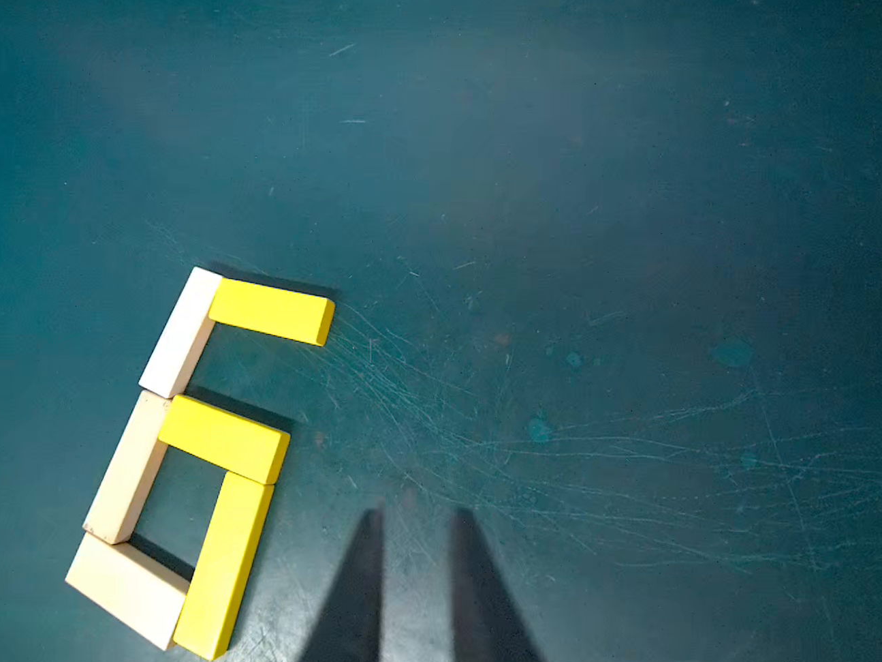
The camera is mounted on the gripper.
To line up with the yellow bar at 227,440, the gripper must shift left.
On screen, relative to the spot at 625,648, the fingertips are higher.
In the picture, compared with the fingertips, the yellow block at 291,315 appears higher.
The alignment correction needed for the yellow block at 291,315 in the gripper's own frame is 8.3 cm left and 7.2 cm down.
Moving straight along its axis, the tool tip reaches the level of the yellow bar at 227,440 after 17.1 cm.
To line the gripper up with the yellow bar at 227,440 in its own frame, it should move 12.2 cm left and 13.4 cm down.
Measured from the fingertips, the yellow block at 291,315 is 24.8 cm away.
